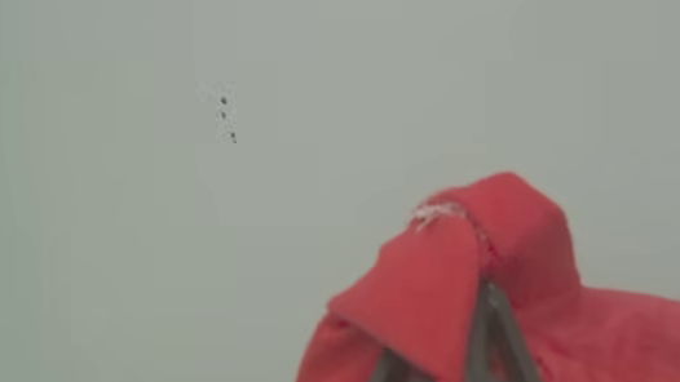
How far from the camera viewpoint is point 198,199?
0.489m

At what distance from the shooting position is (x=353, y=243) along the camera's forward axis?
1.686 feet

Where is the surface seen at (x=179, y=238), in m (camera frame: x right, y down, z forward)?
(-0.112, 0.035, 0.485)

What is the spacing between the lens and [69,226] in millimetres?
470

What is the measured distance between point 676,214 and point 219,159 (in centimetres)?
43.6

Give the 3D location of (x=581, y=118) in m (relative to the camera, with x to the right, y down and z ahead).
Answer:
(0.222, -0.070, 0.569)

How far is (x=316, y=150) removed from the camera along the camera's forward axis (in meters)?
0.510

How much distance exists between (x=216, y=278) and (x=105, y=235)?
0.078 meters

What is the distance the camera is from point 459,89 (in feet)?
1.776

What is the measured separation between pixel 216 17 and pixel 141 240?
0.553ft

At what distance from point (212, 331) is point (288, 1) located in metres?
0.253

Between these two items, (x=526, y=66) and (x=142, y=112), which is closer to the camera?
(x=142, y=112)

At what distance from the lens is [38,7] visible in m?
0.472

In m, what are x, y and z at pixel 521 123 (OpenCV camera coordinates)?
(0.160, -0.062, 0.554)

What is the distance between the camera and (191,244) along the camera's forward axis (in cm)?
48.7

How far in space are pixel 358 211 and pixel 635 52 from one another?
0.317 metres

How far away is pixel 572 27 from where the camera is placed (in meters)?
0.569

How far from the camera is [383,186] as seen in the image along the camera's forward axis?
1.712 feet

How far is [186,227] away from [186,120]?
3.01 inches
